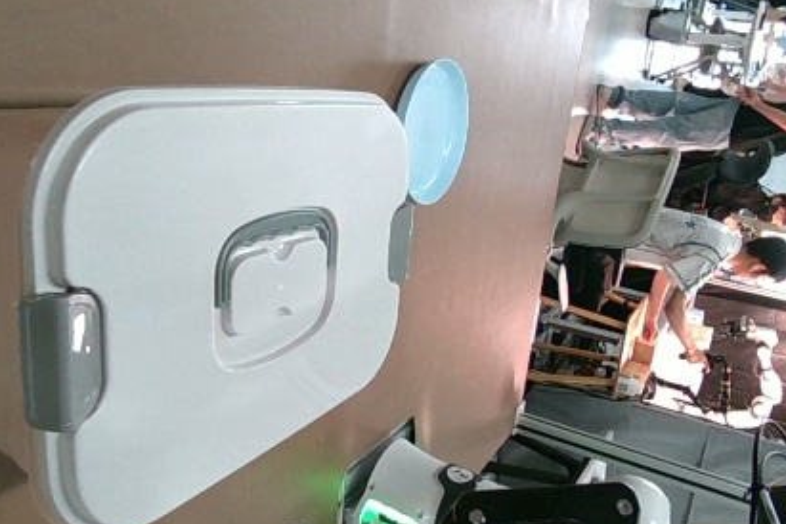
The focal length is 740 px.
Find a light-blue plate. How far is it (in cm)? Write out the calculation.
Location: (431, 111)
Edges: (433, 62), (433, 201)
Span in the image = 201 - 62 = 139 px
Actual span: about 17.7 cm
Distance = focal length * actual span / span in the image = 740 * 17.7 / 139 = 94.2 cm
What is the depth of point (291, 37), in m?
0.663
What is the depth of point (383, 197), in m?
0.555
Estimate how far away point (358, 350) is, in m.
0.571
